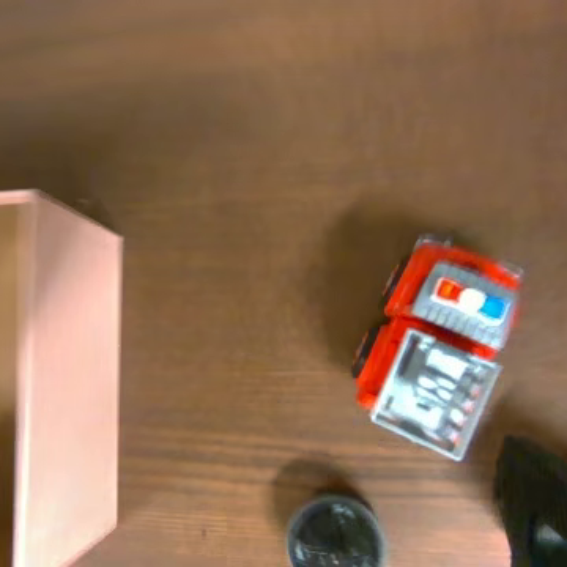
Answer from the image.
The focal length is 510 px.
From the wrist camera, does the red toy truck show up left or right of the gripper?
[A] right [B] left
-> A
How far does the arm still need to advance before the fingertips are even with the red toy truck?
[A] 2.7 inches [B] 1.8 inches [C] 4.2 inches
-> C
